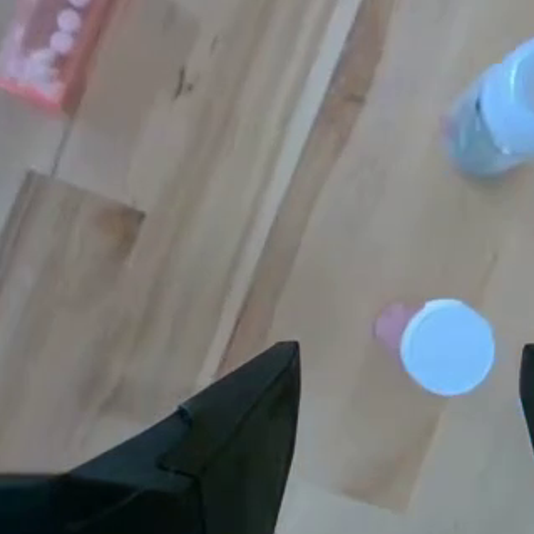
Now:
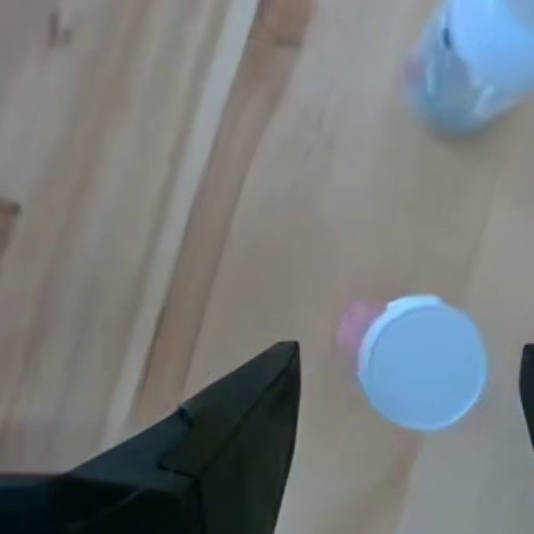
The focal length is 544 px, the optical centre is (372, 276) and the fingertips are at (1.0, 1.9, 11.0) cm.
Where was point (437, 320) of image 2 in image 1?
[460, 319]
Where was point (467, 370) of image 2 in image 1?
[480, 356]
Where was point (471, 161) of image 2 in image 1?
[491, 200]
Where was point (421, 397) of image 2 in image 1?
[444, 372]
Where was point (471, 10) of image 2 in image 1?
[497, 96]
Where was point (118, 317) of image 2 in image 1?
[210, 304]
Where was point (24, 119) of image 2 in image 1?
[154, 149]
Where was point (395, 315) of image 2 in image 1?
[427, 314]
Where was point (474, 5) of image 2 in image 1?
[499, 89]
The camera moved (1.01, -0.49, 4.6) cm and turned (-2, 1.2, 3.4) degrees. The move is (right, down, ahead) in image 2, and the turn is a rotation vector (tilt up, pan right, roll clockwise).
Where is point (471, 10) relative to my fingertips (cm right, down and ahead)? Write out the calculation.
Match in image 1: (497, 96)
Lens distortion: small
With the camera's turn undone = (497, 96) rotated by (2, -1.2, -3.4) degrees = (475, 69)
Disparity in y = 69 - 10 = 59 px
Pixels from centre = 69 - 276 = -207 px
Depth = (focal length * move down - pixels from centre * move ahead) / disparity = (544 * (-0.49) - (-207) * 4.6) / 59 = (-266.56 - (-952.2)) / 59 = 685.64 / 59 = 11.6 cm
Right of the camera = (x - centre x) * depth / focal length = (471 - 372) * 11.6 / 544 = 2.1 cm
Down from the camera = (y - centre y) * depth / focal length = (10 - 276) * 11.6 / 544 = -5.7 cm
Offset = (right, down, depth) - fingertips = (2.1, -5.7, 11.6) - (1.0, 1.9, 11.0) = (1.1, -7.6, 0.6) cm
Would closing now pinch that exact spot? no
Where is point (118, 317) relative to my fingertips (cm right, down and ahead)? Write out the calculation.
Match in image 1: (210, 304)
Lens distortion: small
With the camera's turn undone = (210, 304) rotated by (2, -1.2, -3.4) degrees = (199, 295)
Disparity in x = 199 - 118 = 81 px
Pixels from centre = 199 - 372 = -173 px
Depth = (focal length * move right - pixels from centre * move ahead) / disparity = (544 * 1.01 - (-173) * 4.6) / 81 = (549.44 - (-795.8)) / 81 = 1345.24 / 81 = 16.6 cm
Right of the camera = (x - centre x) * depth / focal length = (118 - 372) * 16.6 / 544 = -7.8 cm
Down from the camera = (y - centre y) * depth / focal length = (317 - 276) * 16.6 / 544 = 1.3 cm
Offset = (right, down, depth) - fingertips = (-7.8, 1.3, 16.6) - (1.0, 1.9, 11.0) = (-8.8, -0.6, 5.6) cm
Would closing now pinch that exact spot? no
